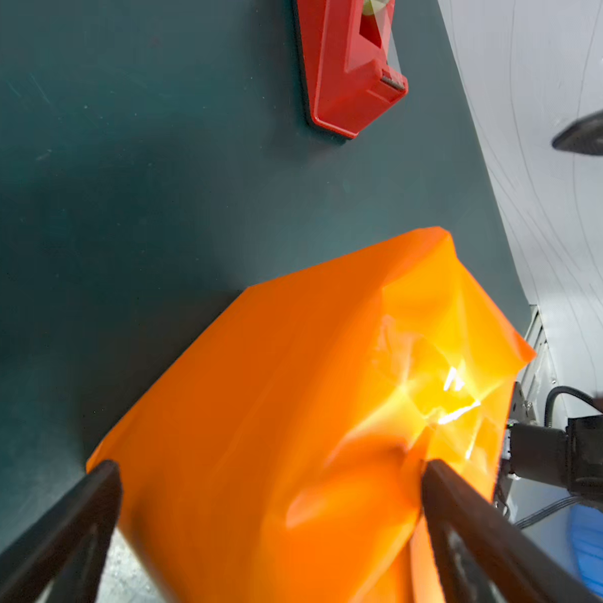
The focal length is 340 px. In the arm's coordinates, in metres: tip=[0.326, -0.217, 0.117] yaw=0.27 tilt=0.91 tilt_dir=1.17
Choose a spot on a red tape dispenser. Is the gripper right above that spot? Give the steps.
Red tape dispenser: pixel (357, 84)
Spot straight below the gripper: (271, 485)
Offset right in the picture ~ 0.124 m
Offset up in the picture ~ 0.226 m
Picture right, in the arm's axes = (cos(yaw), sin(yaw)) = (cos(0.27), sin(0.27)) = (0.964, 0.267)
Picture up, in the arm's axes = (-sin(yaw), cos(yaw)) = (-0.267, 0.964)
Move = offset right * picture right + offset up * picture up = 0.124 * (0.964, 0.267) + 0.226 * (-0.267, 0.964) = (0.059, 0.251) m
New position = tip + move = (0.326, -0.217) + (0.059, 0.251) = (0.385, 0.034) m
Distance to move = sqrt(0.059**2 + 0.251**2) = 0.258 m
Lined up (within 0.02 m)? 0.258 >= 0.02, so no
